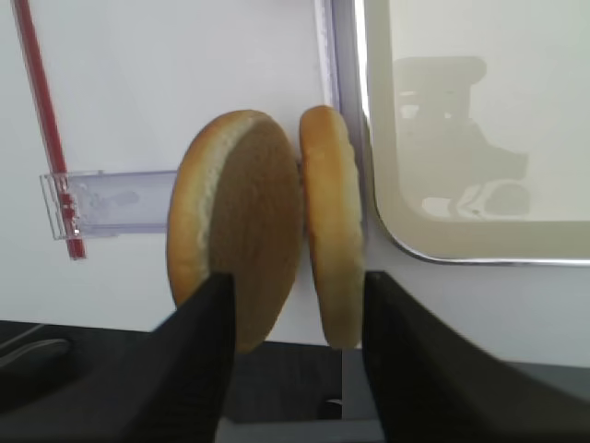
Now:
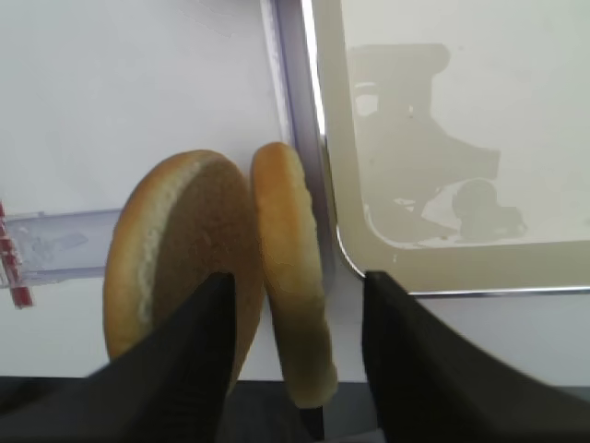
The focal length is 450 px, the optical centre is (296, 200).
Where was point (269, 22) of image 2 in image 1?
[322, 0]
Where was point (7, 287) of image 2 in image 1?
[64, 238]
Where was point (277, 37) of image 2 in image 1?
[328, 14]
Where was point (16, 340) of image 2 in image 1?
[67, 289]
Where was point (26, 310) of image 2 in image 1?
[79, 262]
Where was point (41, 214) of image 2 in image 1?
[100, 172]
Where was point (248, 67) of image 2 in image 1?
[299, 42]
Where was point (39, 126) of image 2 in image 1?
[105, 91]
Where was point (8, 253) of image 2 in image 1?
[68, 206]
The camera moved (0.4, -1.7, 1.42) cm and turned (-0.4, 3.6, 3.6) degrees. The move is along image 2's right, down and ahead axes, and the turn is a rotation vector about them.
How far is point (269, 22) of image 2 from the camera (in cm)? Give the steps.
In image 1: (322, 0)
Lens distortion: small
Without the rotation = (322, 0) rotated by (0.4, -3.6, -3.6) degrees = (281, -4)
Parallax in y = -4 − 22 = -26 px
Pixels from centre = -4 − 200 = -204 px
Depth = (focal length × move down − pixels from centre × move ahead) / parallax = (450 × (-1.7) − (-204) × 1.42) / (-26) = (-765 − (-289.68)) / (-26) = -475.32 / (-26) = 18.3 cm
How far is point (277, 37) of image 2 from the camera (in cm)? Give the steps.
In image 1: (328, 14)
Lens distortion: small
Without the rotation = (328, 14) rotated by (0.4, -3.6, -3.6) degrees = (288, 10)
Parallax in y = 10 − 37 = -27 px
Pixels from centre = 10 − 200 = -190 px
Depth = (focal length × move down − pixels from centre × move ahead) / parallax = (450 × (-1.7) − (-190) × 1.42) / (-27) = (-765 − (-269.8)) / (-27) = -495.2 / (-27) = 18.3 cm
